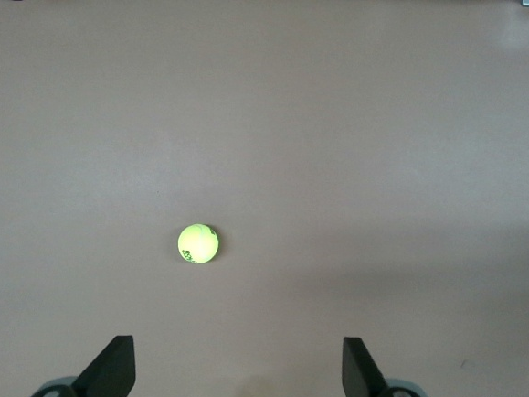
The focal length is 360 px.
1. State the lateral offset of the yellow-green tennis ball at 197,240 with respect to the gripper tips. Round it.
Left 9 centimeters
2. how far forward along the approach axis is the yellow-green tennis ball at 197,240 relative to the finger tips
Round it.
43 centimeters
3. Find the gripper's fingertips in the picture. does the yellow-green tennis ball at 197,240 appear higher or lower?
Higher
